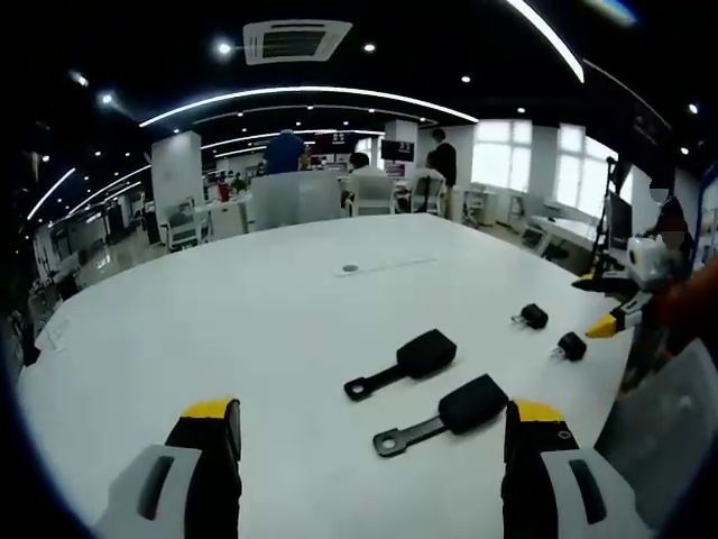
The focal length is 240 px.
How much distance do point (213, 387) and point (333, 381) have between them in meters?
0.175

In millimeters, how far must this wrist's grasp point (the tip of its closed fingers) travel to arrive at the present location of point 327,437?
153

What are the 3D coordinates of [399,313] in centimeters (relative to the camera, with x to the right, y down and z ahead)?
(5.1, 4.5, 42.7)

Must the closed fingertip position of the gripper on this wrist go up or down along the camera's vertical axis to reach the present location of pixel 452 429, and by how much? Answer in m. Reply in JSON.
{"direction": "down", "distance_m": 0.091}

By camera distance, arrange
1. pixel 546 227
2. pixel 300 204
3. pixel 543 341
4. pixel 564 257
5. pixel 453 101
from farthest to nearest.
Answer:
pixel 453 101 > pixel 564 257 > pixel 546 227 > pixel 300 204 > pixel 543 341

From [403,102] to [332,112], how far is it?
1.881 m

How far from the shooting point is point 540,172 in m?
2.903

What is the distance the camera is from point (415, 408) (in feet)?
0.831

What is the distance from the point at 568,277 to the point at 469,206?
3709mm

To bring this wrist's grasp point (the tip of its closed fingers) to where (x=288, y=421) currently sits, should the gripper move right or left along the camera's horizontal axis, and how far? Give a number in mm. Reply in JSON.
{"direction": "left", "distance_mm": 99}

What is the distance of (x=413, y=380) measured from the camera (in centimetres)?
29.2

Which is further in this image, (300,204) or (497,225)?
(497,225)

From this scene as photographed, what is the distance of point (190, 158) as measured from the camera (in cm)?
359.6

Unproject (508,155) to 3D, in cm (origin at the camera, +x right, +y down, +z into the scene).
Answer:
(254.0, -246.7, 336.5)

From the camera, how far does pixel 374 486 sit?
0.553ft

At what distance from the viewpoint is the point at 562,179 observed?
8.513ft

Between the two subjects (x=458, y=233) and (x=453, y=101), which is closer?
(x=458, y=233)

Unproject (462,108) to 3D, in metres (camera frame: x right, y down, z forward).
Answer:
(1.888, -3.737, 3.615)

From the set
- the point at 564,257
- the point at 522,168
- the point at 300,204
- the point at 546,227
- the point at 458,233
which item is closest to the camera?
the point at 458,233

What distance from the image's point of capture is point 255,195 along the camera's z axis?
0.988 meters

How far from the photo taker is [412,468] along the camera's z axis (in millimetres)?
185

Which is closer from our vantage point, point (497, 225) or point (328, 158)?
point (328, 158)

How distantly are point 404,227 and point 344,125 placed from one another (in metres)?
6.167

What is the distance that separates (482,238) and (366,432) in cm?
87.7

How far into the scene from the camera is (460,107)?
3.593 meters

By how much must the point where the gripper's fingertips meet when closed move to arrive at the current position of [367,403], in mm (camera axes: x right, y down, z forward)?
(-8, 78, 145)

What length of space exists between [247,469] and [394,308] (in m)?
0.356
